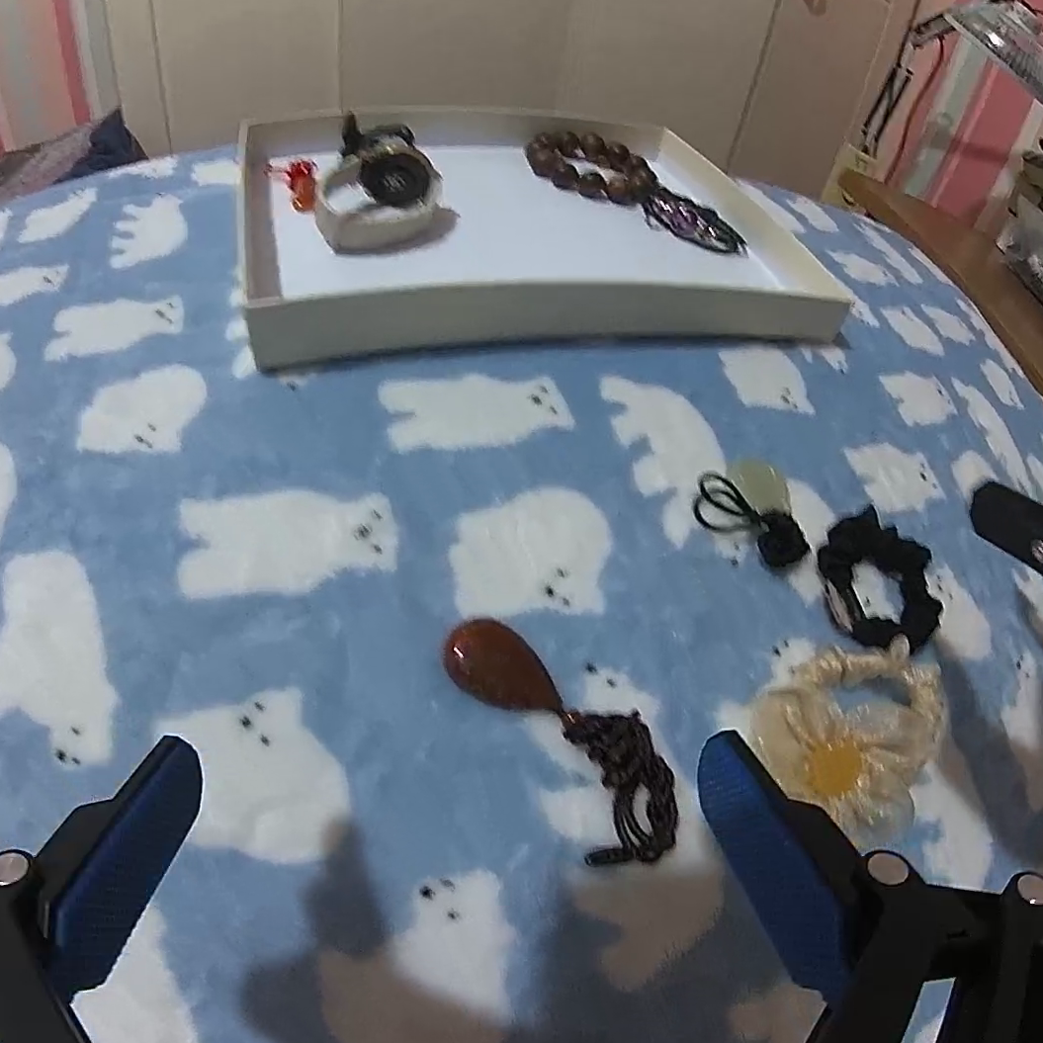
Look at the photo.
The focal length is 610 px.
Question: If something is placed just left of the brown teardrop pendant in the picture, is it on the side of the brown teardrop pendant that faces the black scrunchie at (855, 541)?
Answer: no

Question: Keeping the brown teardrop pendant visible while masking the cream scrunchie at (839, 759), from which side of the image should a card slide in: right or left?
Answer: right

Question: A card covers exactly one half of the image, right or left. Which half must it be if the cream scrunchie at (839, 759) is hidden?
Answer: right

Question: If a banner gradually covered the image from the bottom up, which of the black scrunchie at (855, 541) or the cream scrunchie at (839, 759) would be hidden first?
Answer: the cream scrunchie

